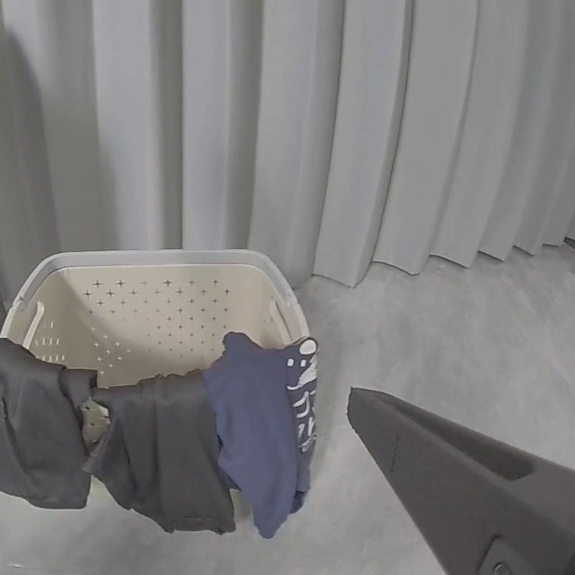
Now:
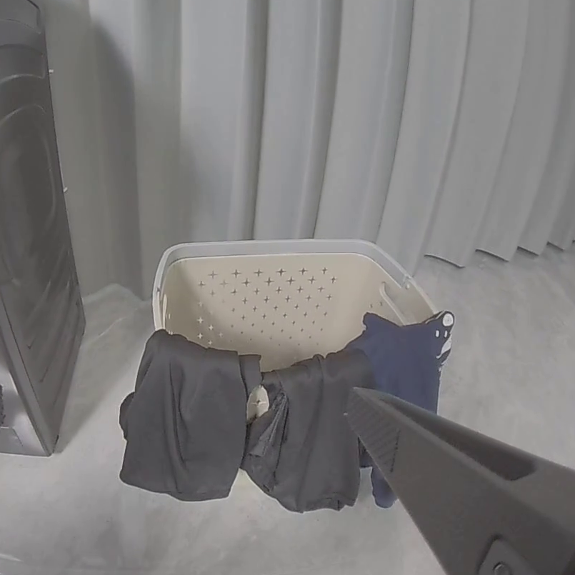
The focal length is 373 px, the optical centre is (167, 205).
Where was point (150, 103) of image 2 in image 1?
[60, 111]
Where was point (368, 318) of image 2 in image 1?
[231, 339]
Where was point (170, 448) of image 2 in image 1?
[10, 455]
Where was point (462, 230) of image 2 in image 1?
[412, 235]
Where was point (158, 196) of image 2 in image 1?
[76, 202]
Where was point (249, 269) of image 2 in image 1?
[134, 279]
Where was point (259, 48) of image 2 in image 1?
[170, 51]
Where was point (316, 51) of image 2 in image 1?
[228, 51]
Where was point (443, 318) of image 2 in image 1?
[303, 346]
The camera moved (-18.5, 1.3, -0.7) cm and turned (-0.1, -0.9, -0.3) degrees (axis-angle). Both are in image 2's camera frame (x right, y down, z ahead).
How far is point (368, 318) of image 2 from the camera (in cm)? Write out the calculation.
Match in image 1: (231, 339)
Lens distortion: too large to triangulate
Estimated depth ≈ 44.9 cm
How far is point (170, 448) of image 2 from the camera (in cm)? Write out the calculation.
Match in image 1: (10, 455)
Lens distortion: too large to triangulate
Estimated depth ≈ 37.9 cm
